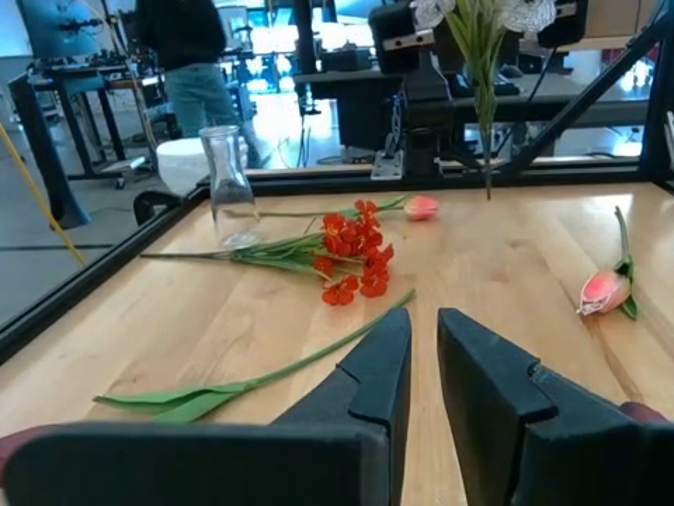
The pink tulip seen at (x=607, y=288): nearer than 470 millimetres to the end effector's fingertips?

Yes.

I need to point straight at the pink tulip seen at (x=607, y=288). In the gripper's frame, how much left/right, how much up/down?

180 millimetres right; 101 millimetres down.

